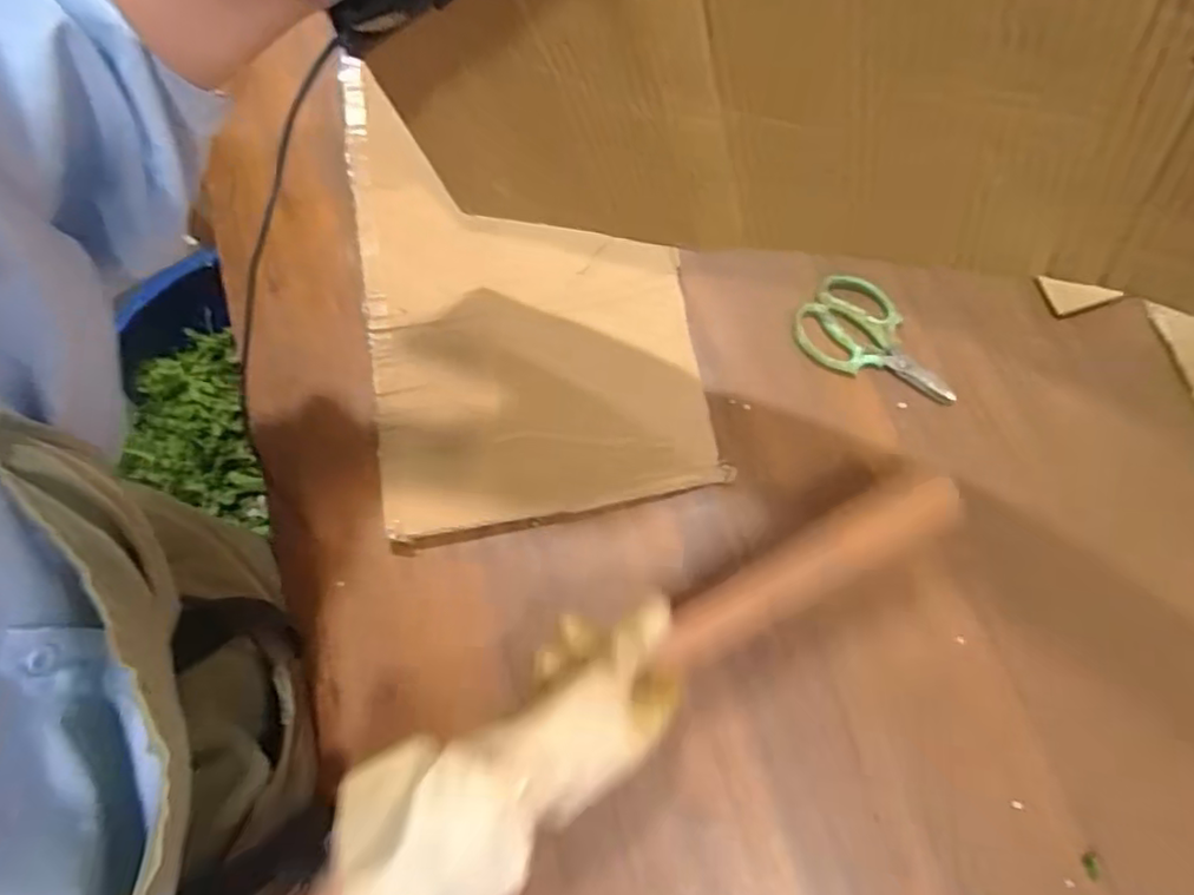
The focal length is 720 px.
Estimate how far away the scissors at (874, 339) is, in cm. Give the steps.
Opposite edges: (796, 345), (954, 393)
Real size across the view ≈ 15.6 cm
Apparent size = √((954 - 796)² + (393 - 345)²) = 165 px
Distance from the camera = focal length × real size / apparent size = 720 × 15.6 / 165 = 68.1 cm
